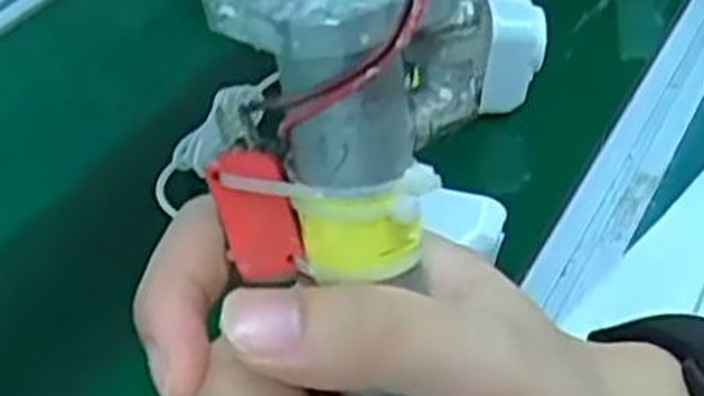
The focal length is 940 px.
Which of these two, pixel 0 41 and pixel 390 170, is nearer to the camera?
pixel 390 170

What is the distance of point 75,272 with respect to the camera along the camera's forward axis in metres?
0.489

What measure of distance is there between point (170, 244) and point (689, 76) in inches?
17.91

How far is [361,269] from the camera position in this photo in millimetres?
201

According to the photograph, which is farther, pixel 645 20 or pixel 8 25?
pixel 645 20

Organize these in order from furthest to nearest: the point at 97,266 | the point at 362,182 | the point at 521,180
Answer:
the point at 521,180, the point at 97,266, the point at 362,182

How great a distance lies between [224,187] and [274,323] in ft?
0.107

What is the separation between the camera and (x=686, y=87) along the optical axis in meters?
0.578

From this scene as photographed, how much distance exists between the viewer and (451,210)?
0.453 metres

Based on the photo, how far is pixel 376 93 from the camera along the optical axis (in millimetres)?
182

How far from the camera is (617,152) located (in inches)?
21.67

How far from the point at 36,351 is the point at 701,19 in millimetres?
458

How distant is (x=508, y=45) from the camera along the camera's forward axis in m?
0.539

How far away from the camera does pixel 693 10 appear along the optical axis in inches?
24.48

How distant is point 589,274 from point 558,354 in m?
0.268

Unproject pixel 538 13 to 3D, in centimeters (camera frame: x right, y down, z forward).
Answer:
(11.1, -10.9, 54.9)

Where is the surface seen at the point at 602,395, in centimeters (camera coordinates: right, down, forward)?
(6.1, 4.9, 22.4)

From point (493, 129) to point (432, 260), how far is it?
0.379m

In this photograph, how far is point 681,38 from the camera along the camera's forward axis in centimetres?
60.5

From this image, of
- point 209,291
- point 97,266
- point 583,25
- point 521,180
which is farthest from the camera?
point 583,25

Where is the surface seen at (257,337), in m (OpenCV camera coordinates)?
(-0.018, 0.027, 0.188)
